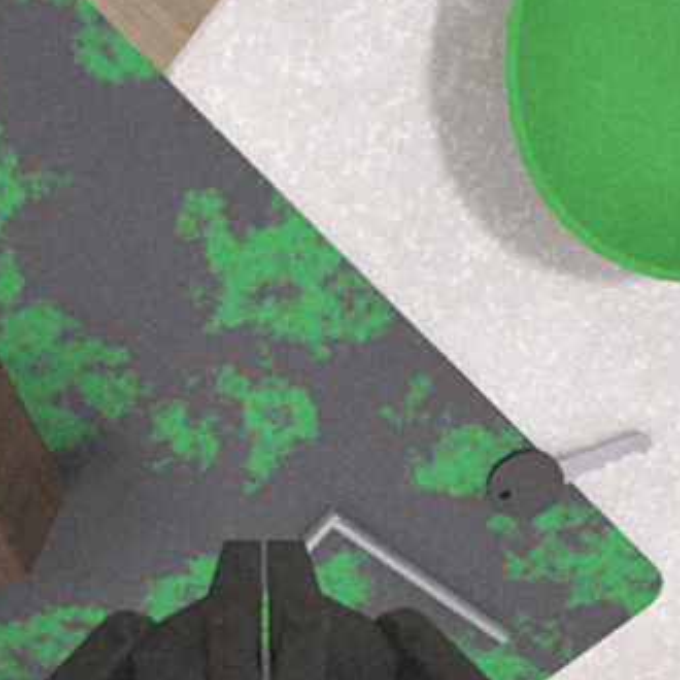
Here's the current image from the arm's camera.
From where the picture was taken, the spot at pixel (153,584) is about 25 cm away.
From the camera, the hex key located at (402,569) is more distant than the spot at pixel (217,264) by 3 cm.
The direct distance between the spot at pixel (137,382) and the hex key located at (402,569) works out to 11 cm.
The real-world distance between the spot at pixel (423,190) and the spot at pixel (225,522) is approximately 12 cm.
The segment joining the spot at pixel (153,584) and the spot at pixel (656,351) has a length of 18 cm.
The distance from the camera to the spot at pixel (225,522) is 25 cm.
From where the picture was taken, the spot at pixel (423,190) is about 22 cm away.
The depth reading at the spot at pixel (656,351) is 25 cm.
